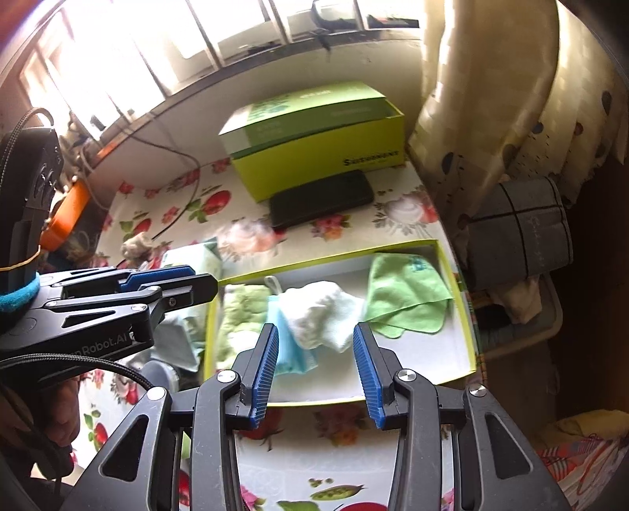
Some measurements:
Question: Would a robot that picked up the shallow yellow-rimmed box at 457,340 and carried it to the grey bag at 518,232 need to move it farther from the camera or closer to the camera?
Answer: farther

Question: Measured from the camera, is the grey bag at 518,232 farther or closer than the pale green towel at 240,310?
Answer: farther

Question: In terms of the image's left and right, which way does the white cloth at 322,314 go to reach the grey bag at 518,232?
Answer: right

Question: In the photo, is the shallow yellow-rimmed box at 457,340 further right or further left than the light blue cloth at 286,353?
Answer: right

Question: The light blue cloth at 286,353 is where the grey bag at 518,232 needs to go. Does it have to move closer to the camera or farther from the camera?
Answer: closer

